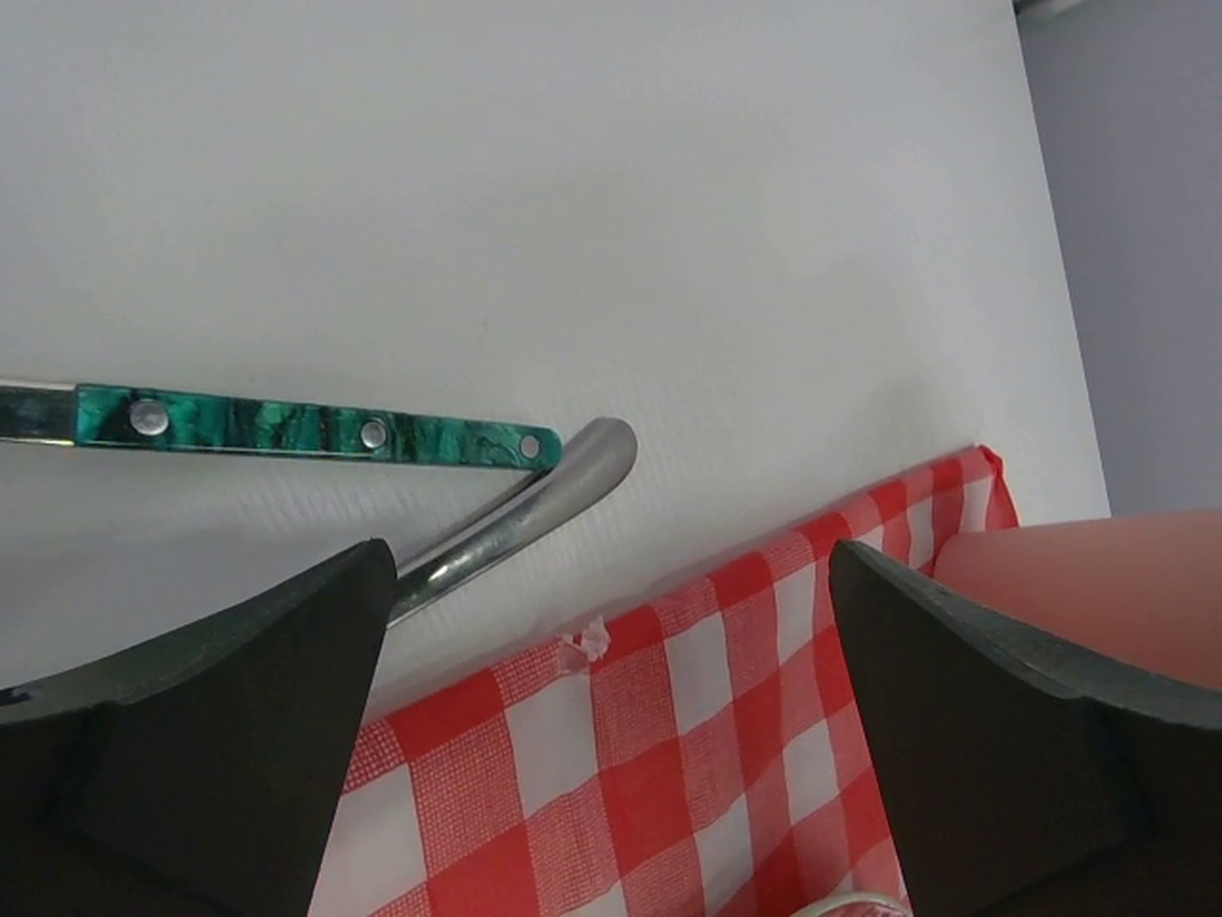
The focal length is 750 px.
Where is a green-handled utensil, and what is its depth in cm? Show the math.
Position in the image: (308, 421)
Edge pixels: (279, 456), (282, 402)
Size in pixels = √((282 − 279)² + (456 − 402)²) = 54 px
True size ≈ 1.2 cm
Depth = focal length × true size / size in pixels = 750 × 1.2 / 54 = 16.7 cm
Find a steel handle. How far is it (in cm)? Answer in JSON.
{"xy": [516, 509], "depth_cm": 21.3}
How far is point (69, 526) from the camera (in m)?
0.146
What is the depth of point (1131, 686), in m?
0.075
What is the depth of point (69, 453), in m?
0.147
